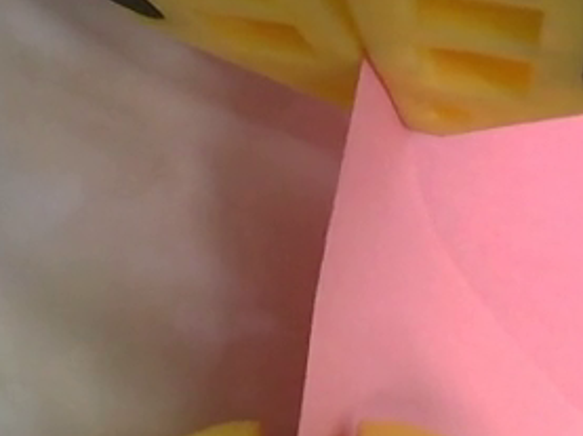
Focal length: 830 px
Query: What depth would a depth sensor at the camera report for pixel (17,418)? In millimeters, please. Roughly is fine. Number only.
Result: 94
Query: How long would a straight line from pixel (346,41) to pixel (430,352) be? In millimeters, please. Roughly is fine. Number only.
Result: 51
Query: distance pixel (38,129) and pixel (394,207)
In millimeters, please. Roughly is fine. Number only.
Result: 48
